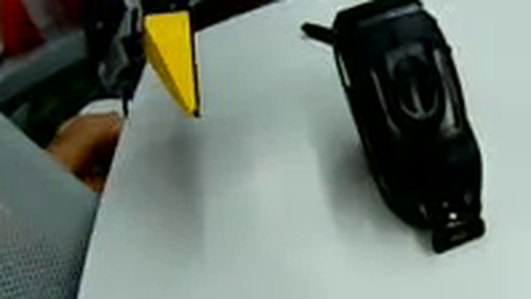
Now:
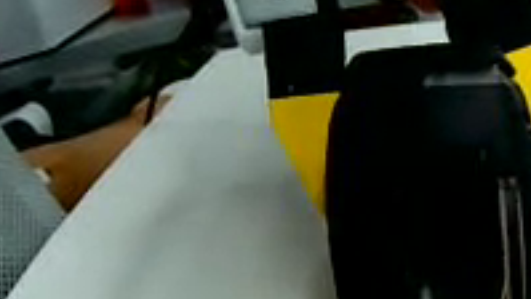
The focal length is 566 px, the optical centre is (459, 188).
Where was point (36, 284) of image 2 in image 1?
[104, 243]
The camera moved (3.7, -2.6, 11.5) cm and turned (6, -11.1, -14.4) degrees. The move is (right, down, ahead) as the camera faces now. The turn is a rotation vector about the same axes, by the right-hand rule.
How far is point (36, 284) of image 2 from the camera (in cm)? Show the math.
Match in image 1: (104, 243)
Lens distortion: too large to triangulate
Estimated depth ≈ 20.4 cm
